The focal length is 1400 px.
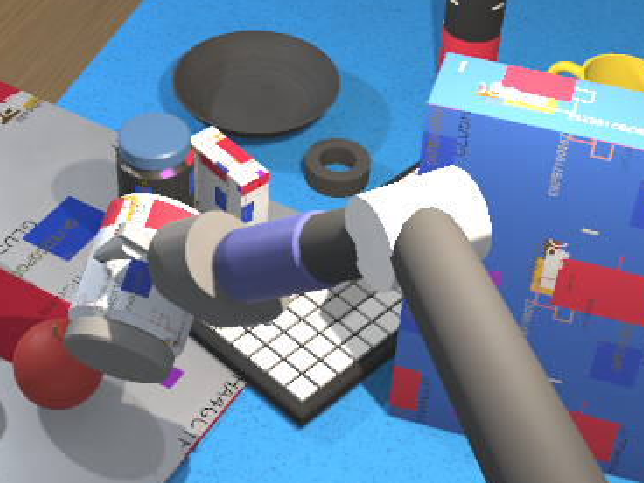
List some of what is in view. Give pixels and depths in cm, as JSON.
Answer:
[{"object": "bowl", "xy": [256, 83], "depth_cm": 129.7}]

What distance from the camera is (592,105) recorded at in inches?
32.67

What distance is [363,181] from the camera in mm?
1194

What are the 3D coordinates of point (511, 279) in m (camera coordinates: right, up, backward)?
(0.121, -0.024, -0.901)

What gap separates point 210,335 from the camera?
3.450 ft

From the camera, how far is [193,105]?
4.099ft

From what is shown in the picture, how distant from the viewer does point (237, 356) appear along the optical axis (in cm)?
103.8

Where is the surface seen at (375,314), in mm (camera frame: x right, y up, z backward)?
(41, -55, -1072)

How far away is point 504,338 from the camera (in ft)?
1.911

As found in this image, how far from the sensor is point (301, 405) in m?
1.008

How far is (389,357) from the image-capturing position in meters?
1.057
